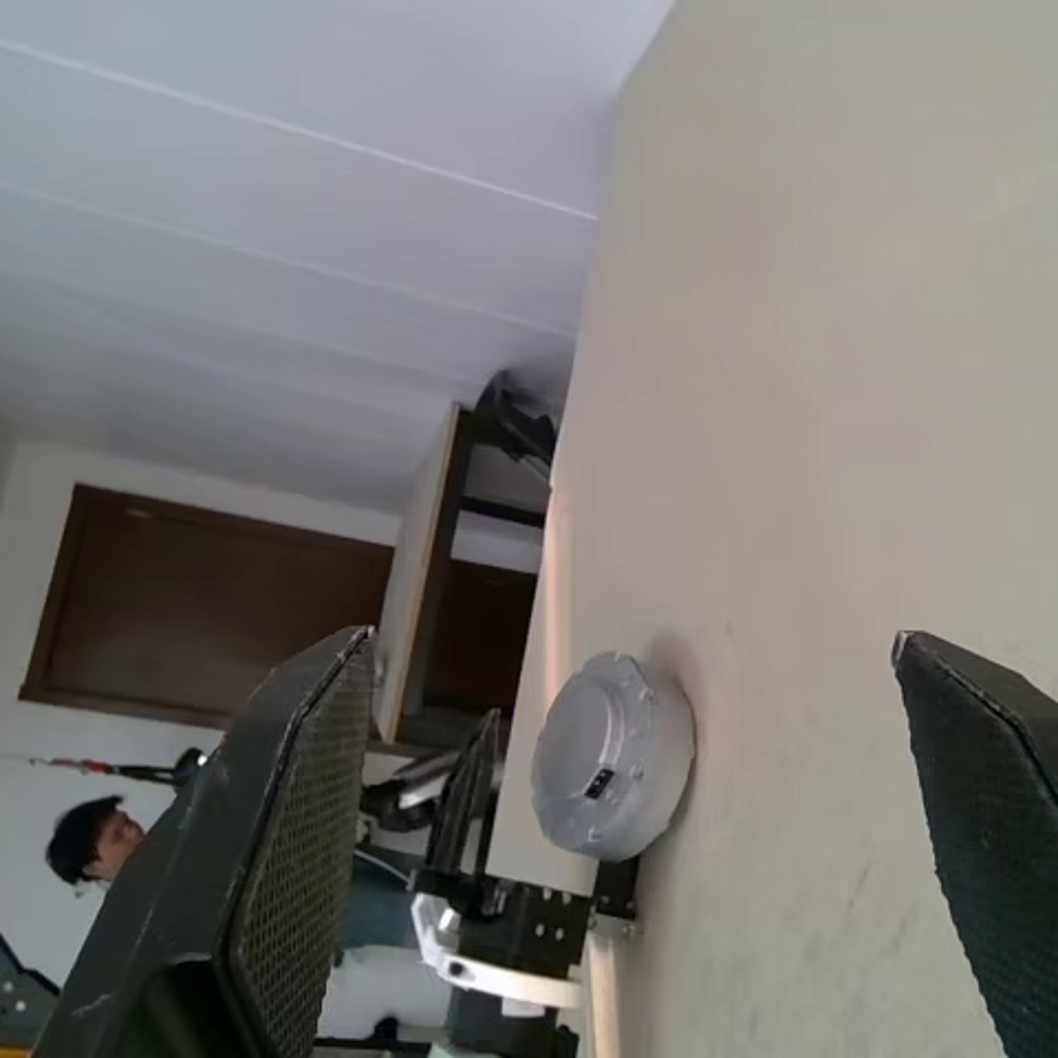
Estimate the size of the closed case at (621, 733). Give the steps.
Physical size ~ 9.7 cm
Endpoints: (582, 853), (645, 663)
Apparent size = sqrt((645 - 582)**2 + (853 - 663)**2) = 200 px
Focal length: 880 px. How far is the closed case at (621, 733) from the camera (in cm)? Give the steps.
Distance from the camera = focal length * physical size / apparent size = 880 * 9.7 / 200 = 42.7 cm
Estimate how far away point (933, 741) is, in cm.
9.6
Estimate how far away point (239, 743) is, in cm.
7.9
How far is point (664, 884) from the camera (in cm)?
41.5
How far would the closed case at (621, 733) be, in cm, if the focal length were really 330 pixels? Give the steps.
Distance from the camera = focal length * physical size / apparent size = 330 * 9.7 / 200 = 16.0 cm
